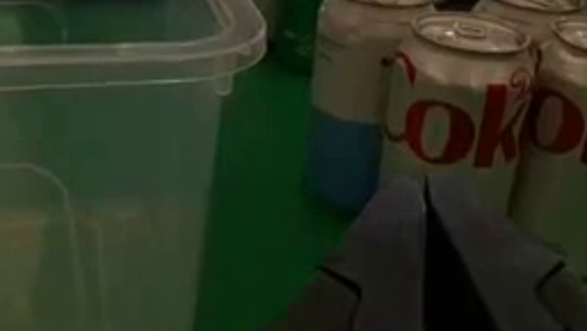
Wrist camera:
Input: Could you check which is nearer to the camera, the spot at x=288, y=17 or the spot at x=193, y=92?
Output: the spot at x=193, y=92
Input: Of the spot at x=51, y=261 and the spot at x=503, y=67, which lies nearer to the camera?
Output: the spot at x=51, y=261
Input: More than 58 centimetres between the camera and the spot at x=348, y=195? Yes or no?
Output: no
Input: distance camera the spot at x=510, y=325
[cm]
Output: ~6.5 centimetres
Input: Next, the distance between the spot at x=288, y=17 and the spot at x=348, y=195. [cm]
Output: ~21.0 centimetres
